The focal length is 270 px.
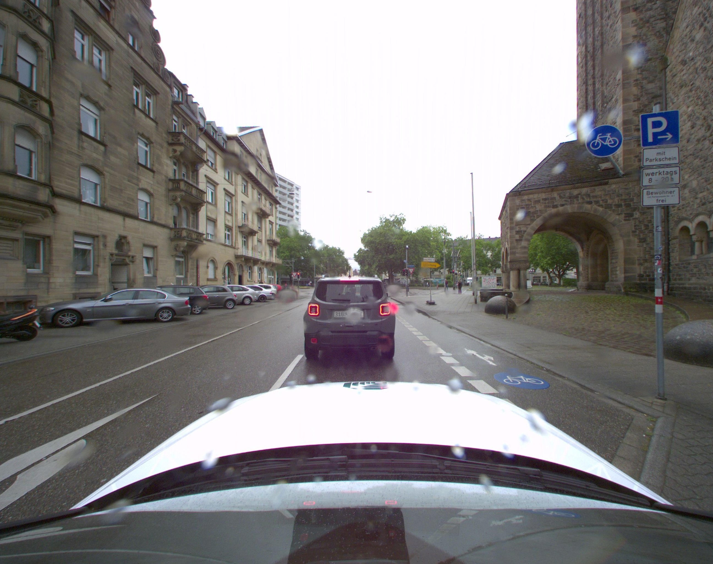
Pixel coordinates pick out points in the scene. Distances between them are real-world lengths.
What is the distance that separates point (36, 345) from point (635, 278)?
2461 centimetres

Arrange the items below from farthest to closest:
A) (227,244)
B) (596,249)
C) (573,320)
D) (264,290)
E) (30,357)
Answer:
(227,244)
(264,290)
(596,249)
(573,320)
(30,357)

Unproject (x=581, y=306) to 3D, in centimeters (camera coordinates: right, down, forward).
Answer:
(965, 111, 1167)

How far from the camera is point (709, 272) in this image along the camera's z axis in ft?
36.9

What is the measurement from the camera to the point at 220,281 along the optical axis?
2768cm

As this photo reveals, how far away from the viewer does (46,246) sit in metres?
12.3

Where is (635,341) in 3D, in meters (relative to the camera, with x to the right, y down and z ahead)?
(6.38, 1.41, 6.21)

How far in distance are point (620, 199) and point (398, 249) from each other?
6560cm

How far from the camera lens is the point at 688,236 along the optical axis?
42.2 ft

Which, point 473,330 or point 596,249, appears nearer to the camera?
point 473,330

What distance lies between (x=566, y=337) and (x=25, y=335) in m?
14.7

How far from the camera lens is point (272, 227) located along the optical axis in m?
44.8

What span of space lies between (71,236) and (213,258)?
43.1 ft

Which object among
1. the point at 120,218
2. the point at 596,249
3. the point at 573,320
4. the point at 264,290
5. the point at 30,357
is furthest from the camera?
the point at 264,290

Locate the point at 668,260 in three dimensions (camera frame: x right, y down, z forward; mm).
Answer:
(15645, -1015, 13617)

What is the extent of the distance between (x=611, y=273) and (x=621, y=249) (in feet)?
5.98

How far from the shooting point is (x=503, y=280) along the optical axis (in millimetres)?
22188

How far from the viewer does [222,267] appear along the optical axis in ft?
92.3

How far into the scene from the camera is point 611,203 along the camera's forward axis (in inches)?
574

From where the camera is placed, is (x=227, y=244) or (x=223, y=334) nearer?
(x=223, y=334)

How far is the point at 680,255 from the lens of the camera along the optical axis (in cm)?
1300

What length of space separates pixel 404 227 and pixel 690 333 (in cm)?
7599

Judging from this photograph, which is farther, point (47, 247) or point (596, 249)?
point (596, 249)
